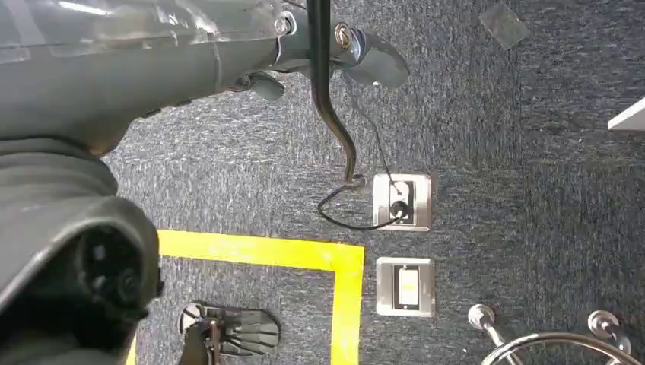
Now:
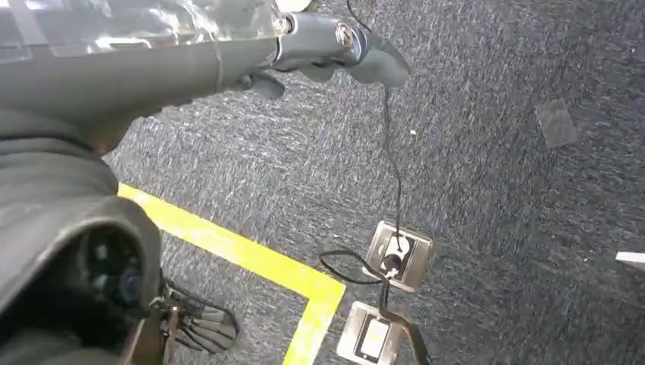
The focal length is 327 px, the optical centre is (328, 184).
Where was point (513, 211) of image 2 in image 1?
[494, 121]
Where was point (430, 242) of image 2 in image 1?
[428, 178]
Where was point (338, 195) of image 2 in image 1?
[327, 166]
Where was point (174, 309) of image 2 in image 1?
[212, 323]
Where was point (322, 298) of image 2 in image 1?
[346, 267]
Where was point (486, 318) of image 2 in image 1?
[506, 230]
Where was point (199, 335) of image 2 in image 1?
[244, 341]
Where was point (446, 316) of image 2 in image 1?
[468, 242]
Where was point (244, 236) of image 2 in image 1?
[255, 235]
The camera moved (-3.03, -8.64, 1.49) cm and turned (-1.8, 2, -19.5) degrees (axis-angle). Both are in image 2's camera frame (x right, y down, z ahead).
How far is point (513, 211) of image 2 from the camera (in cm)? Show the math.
In image 1: (494, 121)
Lens distortion: small
Without the rotation = (494, 121) rotated by (1.8, -2, 19.5) degrees = (494, 168)
Disparity in y = 168 - 211 = -43 px
Pixels from centre = 168 - 184 = -16 px
Depth = (focal length * move down - pixels from centre * move ahead) / disparity = (327 * (-8.64) - (-16) * 1.49) / (-43) = (-2825.28 - (-23.84)) / (-43) = -2801.44 / (-43) = 65.1 cm
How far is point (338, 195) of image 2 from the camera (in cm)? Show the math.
In image 1: (327, 166)
Lens distortion: small
Without the rotation = (327, 166) rotated by (1.8, -2, 19.5) degrees = (324, 155)
Disparity in y = 155 - 195 = -40 px
Pixels from centre = 155 - 184 = -29 px
Depth = (focal length * move down - pixels from centre * move ahead) / disparity = (327 * (-8.64) - (-29) * 1.49) / (-40) = (-2825.28 - (-43.21)) / (-40) = -2782.07 / (-40) = 69.6 cm
